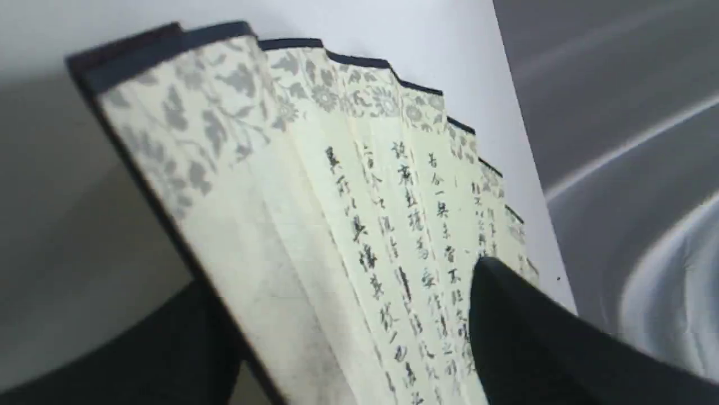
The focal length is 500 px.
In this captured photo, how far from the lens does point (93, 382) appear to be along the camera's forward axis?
0.218ft

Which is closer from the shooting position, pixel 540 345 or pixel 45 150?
pixel 540 345

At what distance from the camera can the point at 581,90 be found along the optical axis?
108.2 centimetres

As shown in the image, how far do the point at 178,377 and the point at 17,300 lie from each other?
0.049m

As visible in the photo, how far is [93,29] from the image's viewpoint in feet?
0.396

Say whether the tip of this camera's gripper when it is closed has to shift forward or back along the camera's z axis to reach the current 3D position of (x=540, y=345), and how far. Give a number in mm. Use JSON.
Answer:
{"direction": "back", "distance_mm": 39}

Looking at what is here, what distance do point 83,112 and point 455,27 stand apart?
0.854ft

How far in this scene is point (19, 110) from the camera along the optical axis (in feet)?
0.349

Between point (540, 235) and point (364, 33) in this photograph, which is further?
point (540, 235)

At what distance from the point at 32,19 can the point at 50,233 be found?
0.152 feet

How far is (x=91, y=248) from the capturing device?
4.62 inches

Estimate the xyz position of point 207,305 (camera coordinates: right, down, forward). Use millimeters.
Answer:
(-27, 25, 94)

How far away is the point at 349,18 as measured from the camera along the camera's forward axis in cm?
21.9

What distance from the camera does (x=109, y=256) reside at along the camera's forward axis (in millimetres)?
121

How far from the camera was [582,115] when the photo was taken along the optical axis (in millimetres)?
1110

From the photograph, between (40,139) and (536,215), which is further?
(536,215)

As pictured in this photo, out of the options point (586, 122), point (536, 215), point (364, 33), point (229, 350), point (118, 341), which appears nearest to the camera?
point (118, 341)

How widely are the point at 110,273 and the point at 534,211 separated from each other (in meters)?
0.425

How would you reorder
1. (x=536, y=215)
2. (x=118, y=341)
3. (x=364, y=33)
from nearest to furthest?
1. (x=118, y=341)
2. (x=364, y=33)
3. (x=536, y=215)

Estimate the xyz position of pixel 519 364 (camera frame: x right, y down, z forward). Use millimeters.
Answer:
(30, 35, 92)

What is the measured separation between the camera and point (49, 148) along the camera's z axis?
11.1 cm

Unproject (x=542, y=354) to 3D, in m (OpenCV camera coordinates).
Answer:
(0.030, 0.029, 0.081)

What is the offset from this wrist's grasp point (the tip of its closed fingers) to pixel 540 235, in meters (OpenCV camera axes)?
(0.181, 0.032, 0.374)

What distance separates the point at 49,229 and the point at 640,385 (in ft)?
0.370

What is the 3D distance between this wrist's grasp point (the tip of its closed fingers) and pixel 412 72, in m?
0.174

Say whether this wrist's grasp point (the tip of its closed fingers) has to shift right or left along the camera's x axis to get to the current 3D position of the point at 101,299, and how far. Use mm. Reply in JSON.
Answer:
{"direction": "left", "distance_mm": 60}

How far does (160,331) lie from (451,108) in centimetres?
26.0
